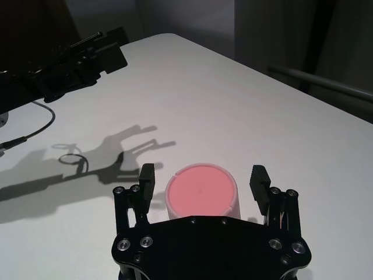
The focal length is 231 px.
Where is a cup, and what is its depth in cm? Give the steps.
Location: (202, 193)
Edge pixels: (165, 191), (237, 190)
Span in pixels = √((237 − 165)² + (191 − 190)²) = 72 px
Actual span ≈ 5.2 cm
Depth = focal length × actual span / span in pixels = 231 × 5.2 / 72 = 16.7 cm
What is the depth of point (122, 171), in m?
0.302
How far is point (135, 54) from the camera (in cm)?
59.4
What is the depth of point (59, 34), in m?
0.839
